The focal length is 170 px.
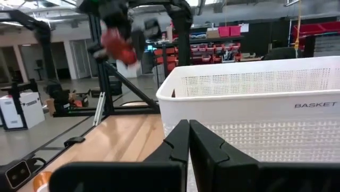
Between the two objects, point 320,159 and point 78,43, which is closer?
point 320,159

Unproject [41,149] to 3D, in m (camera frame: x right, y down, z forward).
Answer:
(-1.757, 0.702, 2.320)

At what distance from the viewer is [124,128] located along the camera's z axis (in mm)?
630

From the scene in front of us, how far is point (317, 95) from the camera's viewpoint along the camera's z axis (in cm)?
13.0

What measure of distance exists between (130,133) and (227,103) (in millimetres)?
495

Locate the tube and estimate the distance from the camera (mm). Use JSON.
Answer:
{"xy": [119, 45], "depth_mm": 381}

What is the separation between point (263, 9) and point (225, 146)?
4.491 meters

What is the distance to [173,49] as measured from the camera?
239.7cm

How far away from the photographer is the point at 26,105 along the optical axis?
299.2 centimetres

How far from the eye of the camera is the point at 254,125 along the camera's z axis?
14.4 cm

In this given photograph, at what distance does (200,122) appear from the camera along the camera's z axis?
0.486 ft

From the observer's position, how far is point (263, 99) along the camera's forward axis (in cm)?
13.4

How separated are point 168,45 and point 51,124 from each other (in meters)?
2.621

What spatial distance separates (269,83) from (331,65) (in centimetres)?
13.0

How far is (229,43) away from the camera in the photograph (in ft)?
6.740

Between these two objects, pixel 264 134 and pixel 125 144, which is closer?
pixel 264 134

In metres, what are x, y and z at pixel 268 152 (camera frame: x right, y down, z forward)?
(0.087, 0.049, 0.151)

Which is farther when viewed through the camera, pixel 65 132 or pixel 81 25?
pixel 81 25
